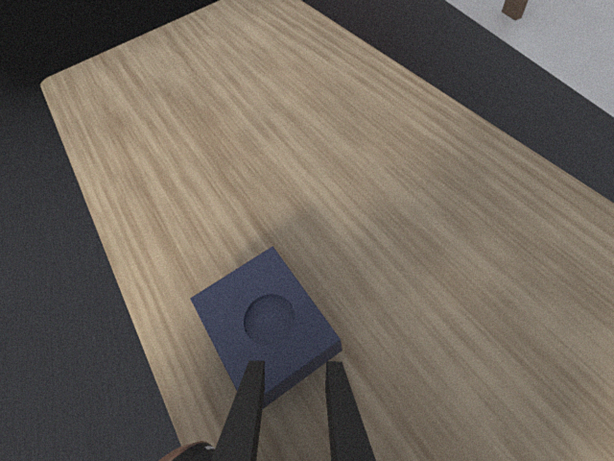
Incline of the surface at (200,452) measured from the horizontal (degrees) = 72
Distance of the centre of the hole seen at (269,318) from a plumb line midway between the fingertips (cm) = 3
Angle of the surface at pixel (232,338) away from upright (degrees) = 90
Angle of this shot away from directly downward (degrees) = 32
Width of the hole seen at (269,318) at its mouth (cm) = 3
